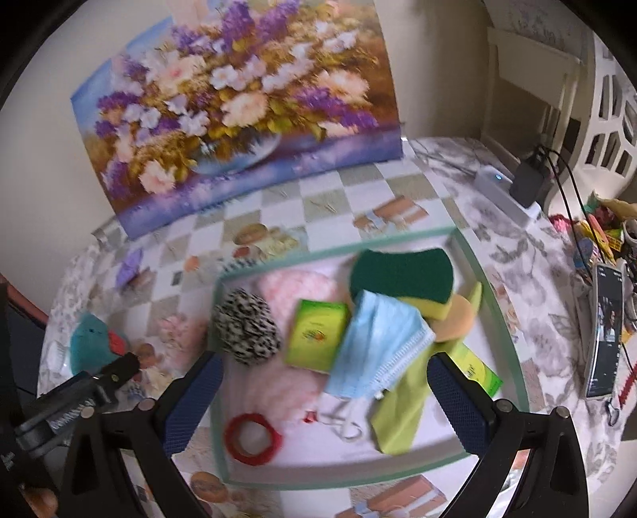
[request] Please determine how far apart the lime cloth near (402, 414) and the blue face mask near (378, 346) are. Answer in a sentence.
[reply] My estimate is 0.063 m.
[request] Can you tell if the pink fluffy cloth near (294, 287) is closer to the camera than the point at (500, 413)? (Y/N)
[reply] N.
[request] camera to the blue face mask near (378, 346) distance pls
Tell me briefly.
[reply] Roughly 0.187 m from the viewpoint.
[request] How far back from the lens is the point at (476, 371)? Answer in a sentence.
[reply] It's about 0.174 m away.
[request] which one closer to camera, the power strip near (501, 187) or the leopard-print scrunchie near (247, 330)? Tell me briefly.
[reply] The leopard-print scrunchie, it seems.
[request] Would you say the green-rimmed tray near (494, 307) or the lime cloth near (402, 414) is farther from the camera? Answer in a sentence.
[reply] The more distant is the green-rimmed tray.
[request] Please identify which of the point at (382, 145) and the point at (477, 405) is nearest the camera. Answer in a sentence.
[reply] The point at (477, 405) is closer.
